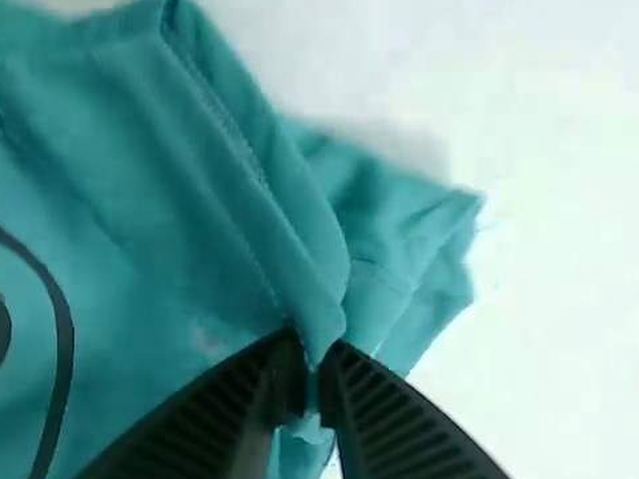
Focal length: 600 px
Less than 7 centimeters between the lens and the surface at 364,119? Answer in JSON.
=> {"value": false}
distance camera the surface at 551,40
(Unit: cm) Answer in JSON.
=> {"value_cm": 17.2}
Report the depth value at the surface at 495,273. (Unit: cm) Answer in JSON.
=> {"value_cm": 18.7}
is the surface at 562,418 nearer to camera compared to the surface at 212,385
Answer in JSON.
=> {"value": false}
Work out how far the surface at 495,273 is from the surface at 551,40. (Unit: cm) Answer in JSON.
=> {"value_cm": 7.0}
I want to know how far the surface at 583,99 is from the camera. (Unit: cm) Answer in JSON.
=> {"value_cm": 17.6}
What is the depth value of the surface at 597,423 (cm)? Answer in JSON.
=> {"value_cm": 20.0}
